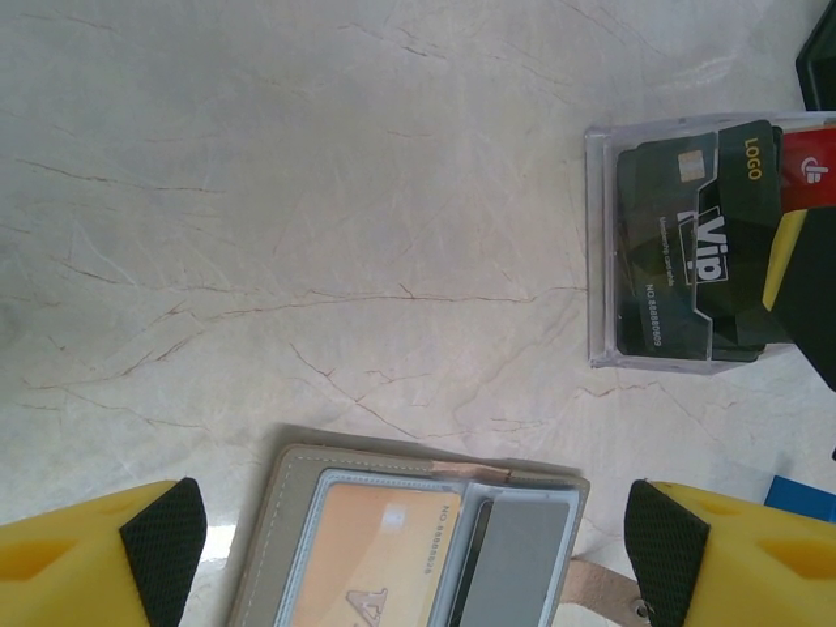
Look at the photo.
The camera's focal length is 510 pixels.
Prompt: If the small blue block at (798, 499) and the grey card at (523, 562) swapped places, would the small blue block at (798, 499) look bigger to the camera afterward?
Response: yes

Prompt: If this photo were mirrored left-to-right, would the tan card at (378, 562) then appear to the right of the grey card at (523, 562)?
Response: yes

Prompt: If the small blue block at (798, 499) and the grey card at (523, 562) exchange spots in this image, where does the small blue block at (798, 499) sit relative to the grey card at (523, 562), right or left?
Response: left

Prompt: If the tan card at (378, 562) is to end up where the small blue block at (798, 499) is now, must it go left or right in the camera view?
Response: right

Prompt: Would the small blue block at (798, 499) need a longer hook than the grey card at (523, 562) to pull it in to the camera?
Response: yes

